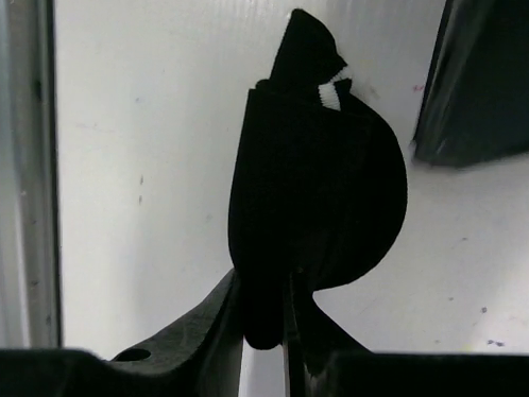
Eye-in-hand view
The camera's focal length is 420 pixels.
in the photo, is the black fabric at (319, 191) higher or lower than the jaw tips higher
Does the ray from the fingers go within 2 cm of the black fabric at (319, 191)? no
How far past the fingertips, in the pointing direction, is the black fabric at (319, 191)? 0.4 in
